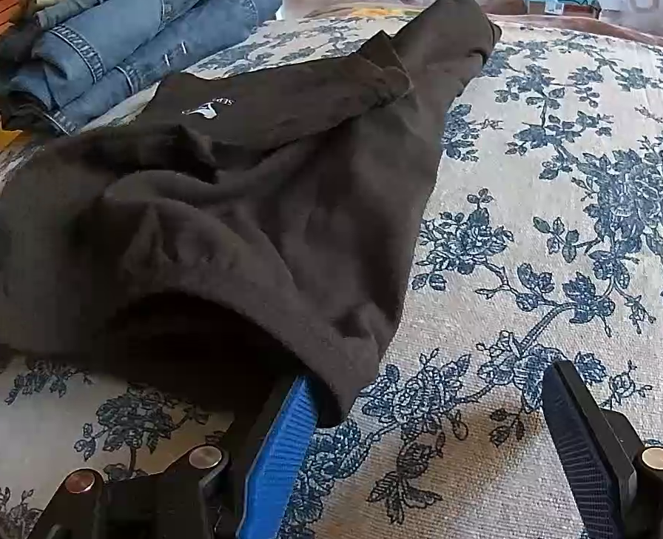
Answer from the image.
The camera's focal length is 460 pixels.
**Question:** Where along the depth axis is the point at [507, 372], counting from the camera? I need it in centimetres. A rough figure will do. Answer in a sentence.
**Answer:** The distance between the lens and the point at [507, 372] is 13 centimeters.

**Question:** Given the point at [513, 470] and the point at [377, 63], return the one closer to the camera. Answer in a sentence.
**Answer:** From the camera's viewpoint, the closer of the point at [513, 470] and the point at [377, 63] is the point at [513, 470].

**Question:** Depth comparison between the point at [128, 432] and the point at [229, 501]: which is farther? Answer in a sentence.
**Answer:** Comparing the point at [229, 501] and the point at [128, 432], the more distant object is the point at [128, 432].

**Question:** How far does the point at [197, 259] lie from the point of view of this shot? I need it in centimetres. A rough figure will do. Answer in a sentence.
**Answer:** The photo places the point at [197, 259] at a depth of 13 centimeters.

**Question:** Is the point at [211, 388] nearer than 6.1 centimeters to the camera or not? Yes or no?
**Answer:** no

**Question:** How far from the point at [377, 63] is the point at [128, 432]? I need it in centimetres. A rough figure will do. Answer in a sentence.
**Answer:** The point at [128, 432] and the point at [377, 63] sit about 22 centimeters from each other.

